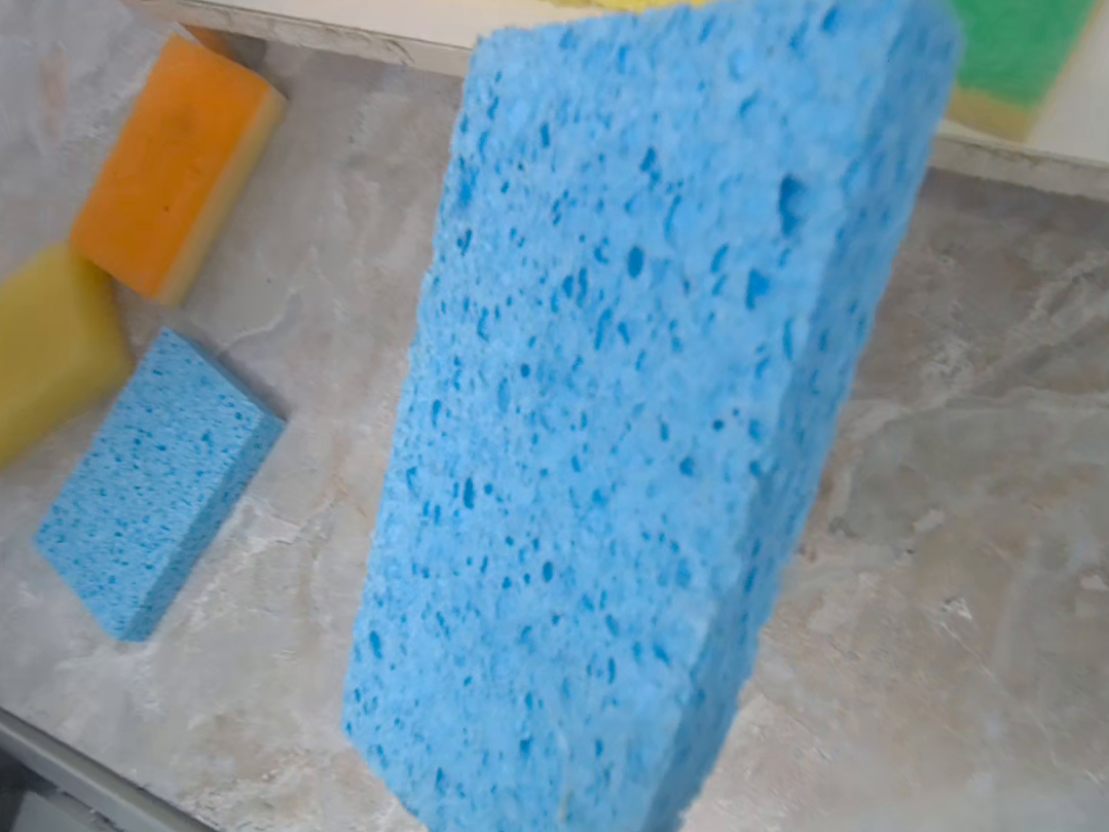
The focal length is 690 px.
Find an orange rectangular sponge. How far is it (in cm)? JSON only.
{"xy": [206, 114], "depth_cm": 34.2}
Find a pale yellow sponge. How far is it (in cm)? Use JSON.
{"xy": [7, 371], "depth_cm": 34.5}
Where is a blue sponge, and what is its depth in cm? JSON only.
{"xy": [693, 156], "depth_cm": 8.0}
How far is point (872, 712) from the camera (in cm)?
24.4
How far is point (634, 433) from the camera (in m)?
0.086
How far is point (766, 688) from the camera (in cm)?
25.4
